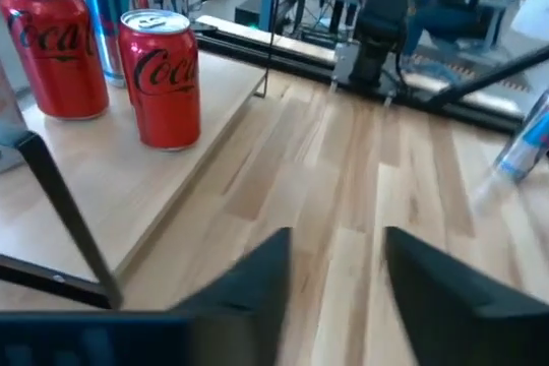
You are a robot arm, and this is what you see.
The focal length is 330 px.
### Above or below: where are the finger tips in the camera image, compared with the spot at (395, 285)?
Above

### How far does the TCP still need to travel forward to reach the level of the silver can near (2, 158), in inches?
6.6 in

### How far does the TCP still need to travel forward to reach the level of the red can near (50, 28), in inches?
8.4 in

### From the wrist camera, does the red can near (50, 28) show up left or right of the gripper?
Left

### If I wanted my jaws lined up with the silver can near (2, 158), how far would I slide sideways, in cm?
Left: 27.0 cm

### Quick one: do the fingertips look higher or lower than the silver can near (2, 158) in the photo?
Lower

